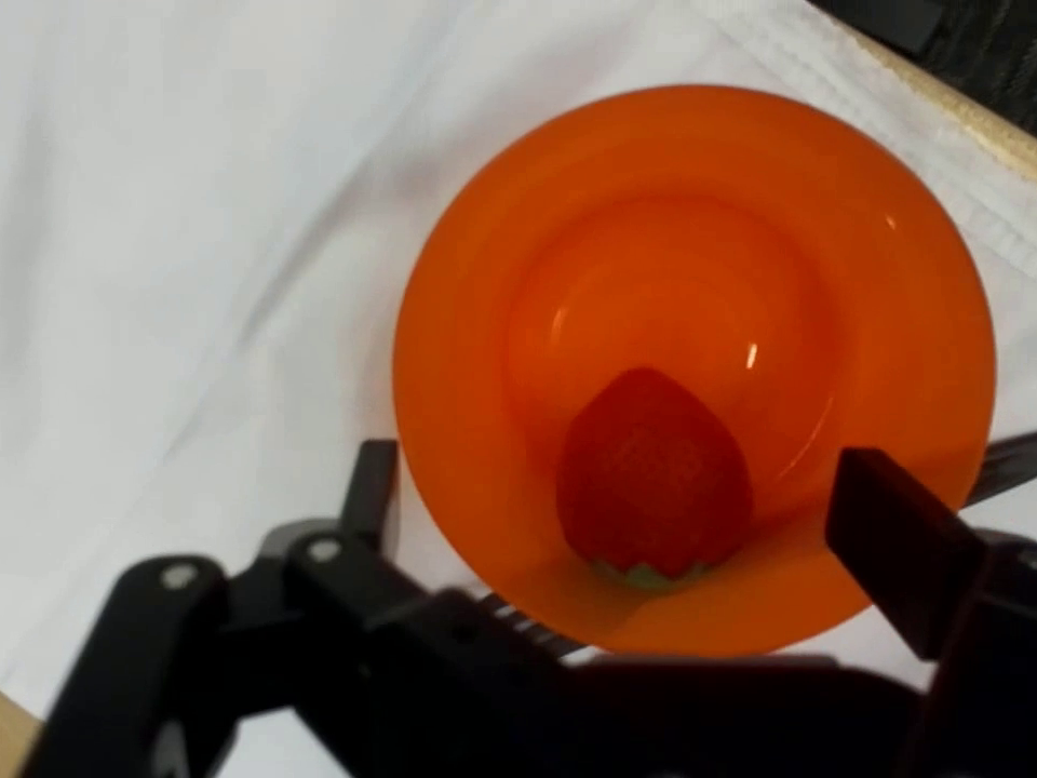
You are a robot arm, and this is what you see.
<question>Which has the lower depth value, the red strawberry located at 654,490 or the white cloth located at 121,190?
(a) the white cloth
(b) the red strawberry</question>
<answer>(b) the red strawberry</answer>
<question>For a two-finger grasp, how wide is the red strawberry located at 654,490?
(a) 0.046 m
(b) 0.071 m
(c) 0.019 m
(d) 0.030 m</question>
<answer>(a) 0.046 m</answer>
